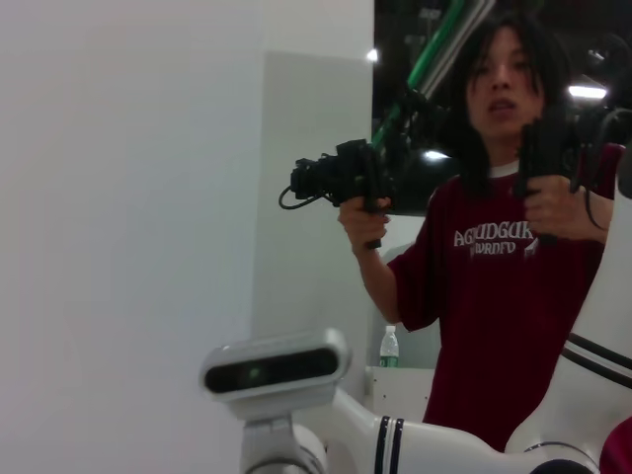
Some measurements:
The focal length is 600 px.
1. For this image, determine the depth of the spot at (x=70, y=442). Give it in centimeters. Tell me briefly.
From the viewpoint of this photo, the spot at (x=70, y=442) is 75.6 centimeters away.
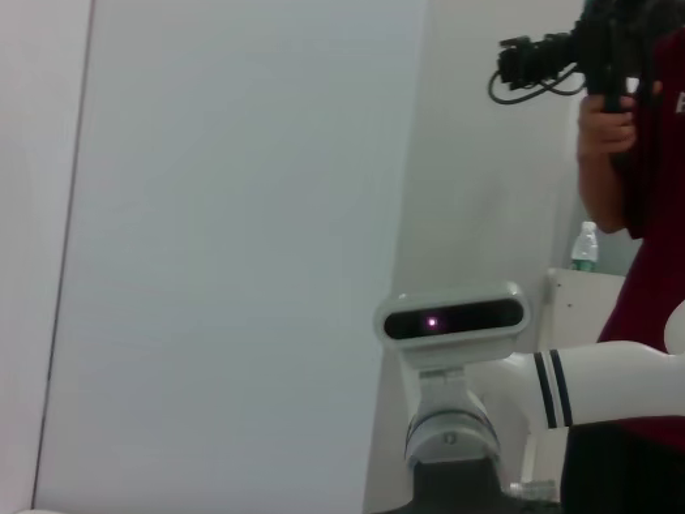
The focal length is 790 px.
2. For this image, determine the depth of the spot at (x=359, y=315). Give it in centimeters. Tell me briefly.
From the viewpoint of this photo, the spot at (x=359, y=315) is 97.2 centimeters away.
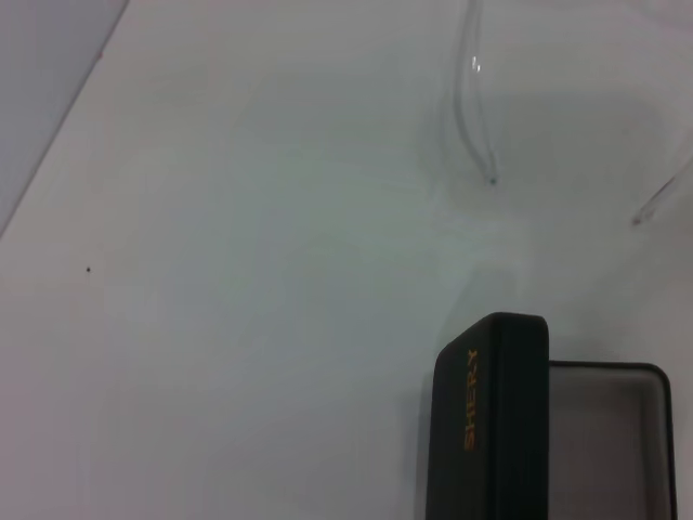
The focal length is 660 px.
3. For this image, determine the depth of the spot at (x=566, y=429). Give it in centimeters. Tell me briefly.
From the viewpoint of this photo, the spot at (x=566, y=429) is 24.6 centimeters away.
